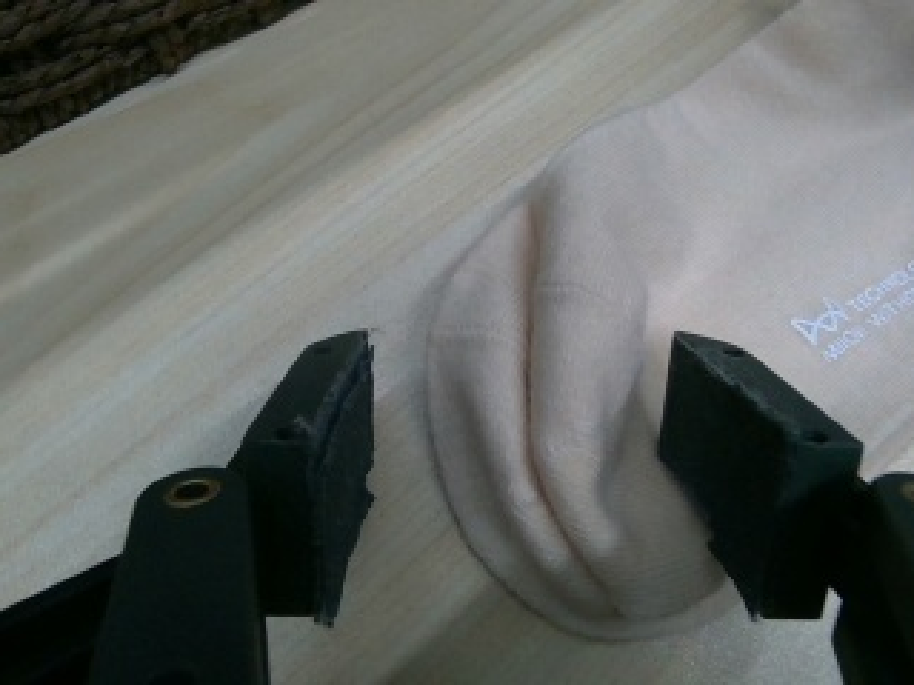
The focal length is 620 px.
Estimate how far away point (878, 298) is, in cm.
12.8
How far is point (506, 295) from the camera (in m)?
0.102
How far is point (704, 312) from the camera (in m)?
0.112
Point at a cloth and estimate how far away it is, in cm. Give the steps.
Location: (812, 215)
Endpoints: (623, 114), (900, 430)
Apparent size = √((900 − 623)² + (430 − 114)²) = 420 px
Physical size ≈ 8.4 cm
Distance from the camera = focal length × physical size / apparent size = 620 × 8.4 / 420 = 12.4 cm
